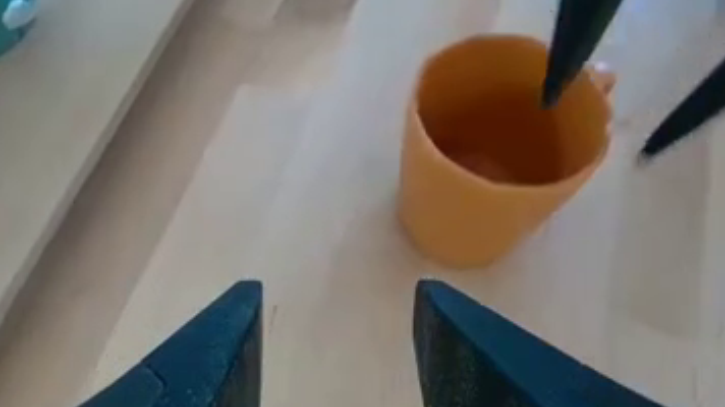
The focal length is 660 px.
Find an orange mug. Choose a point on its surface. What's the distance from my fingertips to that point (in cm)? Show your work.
Where the fingertips would meet: at (335, 306), depth ≈ 11.0 cm
Orange mug: at (502, 155), depth ≈ 36.5 cm
Forward = object depth - fingertip depth = 36.5 - 11.0 = 25.5 cm
Right of the fingertips ≈ 11.6 cm
Down from the fingertips ≈ -3.9 cm
Straight-line distance = √(forward² + right² + down²) = √(25.5² + 11.6² + (-3.9)²) = 28.3 cm
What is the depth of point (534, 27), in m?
0.451
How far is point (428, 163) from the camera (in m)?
0.296
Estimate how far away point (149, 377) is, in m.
0.071
